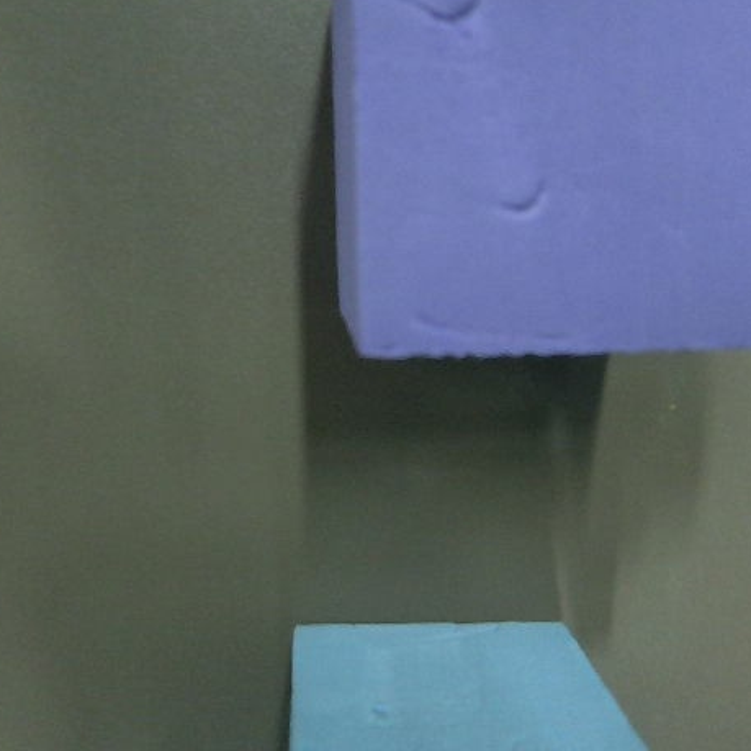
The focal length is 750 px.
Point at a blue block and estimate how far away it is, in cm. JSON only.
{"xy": [450, 686], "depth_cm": 14.4}
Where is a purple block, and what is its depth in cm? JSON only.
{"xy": [573, 154], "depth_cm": 9.7}
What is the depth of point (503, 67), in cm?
9.4
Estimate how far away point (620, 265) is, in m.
0.10
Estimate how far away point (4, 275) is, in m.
0.15
